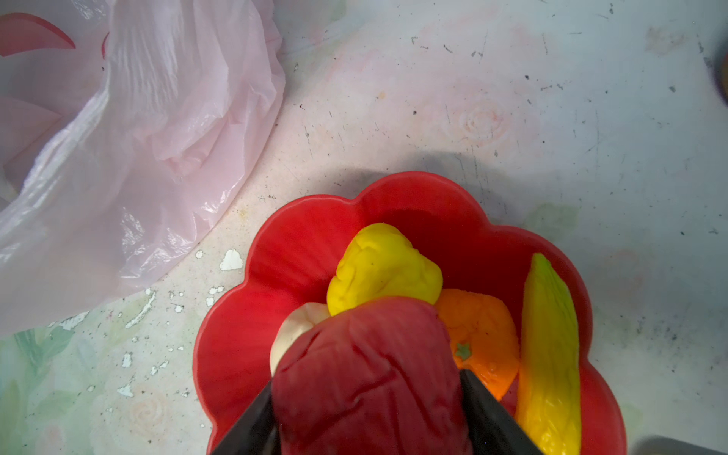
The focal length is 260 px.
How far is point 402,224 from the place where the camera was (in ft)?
0.595

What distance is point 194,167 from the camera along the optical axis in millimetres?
216

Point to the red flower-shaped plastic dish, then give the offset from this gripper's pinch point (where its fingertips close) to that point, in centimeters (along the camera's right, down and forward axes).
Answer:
(276, 256), offset (-6.4, -3.7, 8.5)

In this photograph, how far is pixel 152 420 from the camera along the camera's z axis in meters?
0.221

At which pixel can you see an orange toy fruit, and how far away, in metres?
(480, 334), 0.149 metres

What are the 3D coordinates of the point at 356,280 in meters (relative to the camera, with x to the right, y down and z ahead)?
(-0.007, 0.024, 0.146)

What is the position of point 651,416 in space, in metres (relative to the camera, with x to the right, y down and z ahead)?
(0.202, 0.120, 0.182)

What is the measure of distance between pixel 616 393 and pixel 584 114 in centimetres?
20.0

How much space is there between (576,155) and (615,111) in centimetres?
4.6

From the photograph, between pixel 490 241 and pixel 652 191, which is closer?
pixel 490 241

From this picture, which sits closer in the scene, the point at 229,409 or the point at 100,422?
the point at 229,409

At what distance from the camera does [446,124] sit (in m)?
0.217

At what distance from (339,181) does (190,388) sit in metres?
0.211

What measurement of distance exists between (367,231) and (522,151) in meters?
0.149

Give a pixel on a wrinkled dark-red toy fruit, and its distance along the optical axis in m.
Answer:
[366,346], 0.073 m

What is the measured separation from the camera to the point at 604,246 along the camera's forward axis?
195 millimetres

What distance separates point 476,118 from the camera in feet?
0.703

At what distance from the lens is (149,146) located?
6.37 inches

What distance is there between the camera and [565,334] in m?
0.133

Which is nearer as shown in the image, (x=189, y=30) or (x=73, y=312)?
(x=189, y=30)

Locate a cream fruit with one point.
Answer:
(300,327)

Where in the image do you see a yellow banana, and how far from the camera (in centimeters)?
[549, 355], 13.4 centimeters
